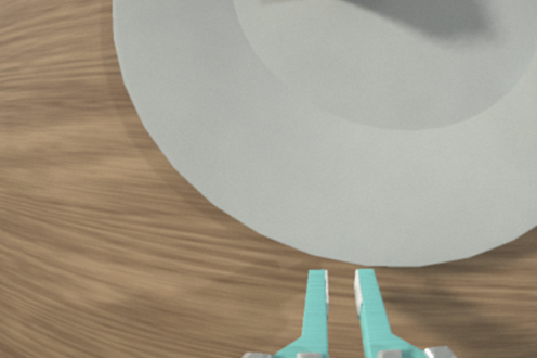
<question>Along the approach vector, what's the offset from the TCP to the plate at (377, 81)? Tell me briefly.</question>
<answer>Close to 0.036 m.</answer>
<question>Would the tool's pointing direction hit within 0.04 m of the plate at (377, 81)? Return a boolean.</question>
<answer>False</answer>
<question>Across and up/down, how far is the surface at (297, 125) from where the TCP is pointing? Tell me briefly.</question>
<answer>0.016 m to the left and 0.049 m up.</answer>
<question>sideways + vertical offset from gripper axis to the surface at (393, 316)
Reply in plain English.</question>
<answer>0.026 m to the right and 0.032 m down in the gripper's frame.</answer>
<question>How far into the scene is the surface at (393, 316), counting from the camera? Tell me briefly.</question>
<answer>Roughly 0.143 m from the viewpoint.</answer>
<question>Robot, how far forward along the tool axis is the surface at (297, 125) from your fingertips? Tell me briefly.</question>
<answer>0.029 m.</answer>
